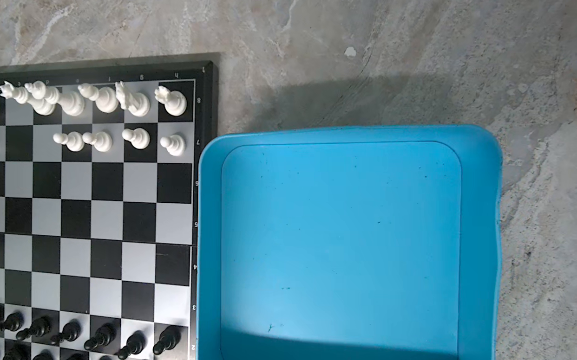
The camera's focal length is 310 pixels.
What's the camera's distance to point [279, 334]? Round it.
0.25 m.
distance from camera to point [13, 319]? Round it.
Roughly 0.25 m.
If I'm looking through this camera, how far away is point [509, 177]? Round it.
Approximately 0.25 m.
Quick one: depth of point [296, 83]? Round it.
Estimated at 0.27 m.
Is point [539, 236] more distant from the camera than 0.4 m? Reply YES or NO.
NO
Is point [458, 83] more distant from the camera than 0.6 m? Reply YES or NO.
NO
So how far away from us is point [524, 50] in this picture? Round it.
Around 0.25 m.
